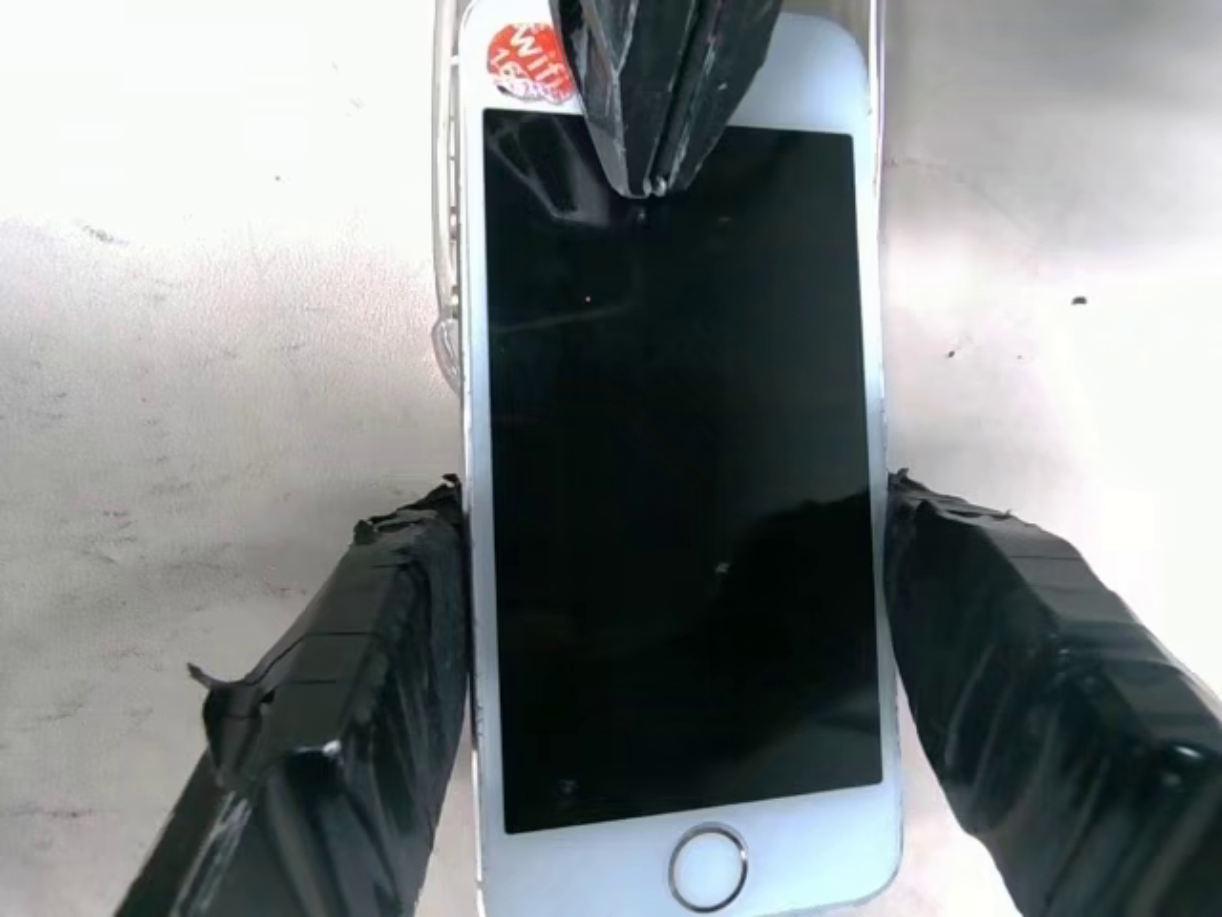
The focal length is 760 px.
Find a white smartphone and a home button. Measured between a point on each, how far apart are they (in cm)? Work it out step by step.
White smartphone: pixel (690, 746), depth ≈ 9.1 cm
Home button: pixel (711, 854), depth ≈ 9.2 cm
Offset across the image ≈ 1.4 cm
Depth offset = 9.2 − 9.1 = 0.1 cm
Total distance = √(offset across the image² + depth offset²) = √(1.4² + 0.1²) = 1.4 cm
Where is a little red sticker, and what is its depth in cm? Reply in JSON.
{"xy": [527, 67], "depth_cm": 9.1}
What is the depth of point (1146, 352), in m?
0.121
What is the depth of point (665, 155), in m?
0.088
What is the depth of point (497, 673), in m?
0.088
